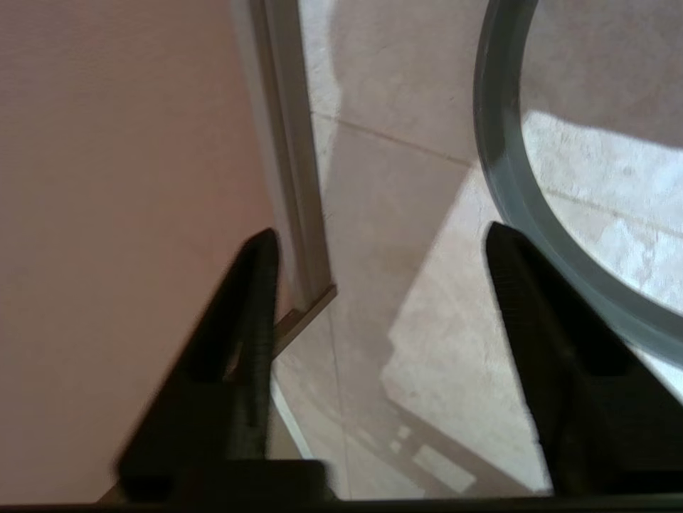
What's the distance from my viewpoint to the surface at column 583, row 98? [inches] Estimated at 8.6in.
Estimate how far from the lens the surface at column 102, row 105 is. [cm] It's about 21.3cm away.
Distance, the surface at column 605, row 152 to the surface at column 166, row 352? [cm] Around 28.6cm, point to point.
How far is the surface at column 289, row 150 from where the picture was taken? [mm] The depth is 329mm.
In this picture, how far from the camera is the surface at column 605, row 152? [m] It's 0.227m away.
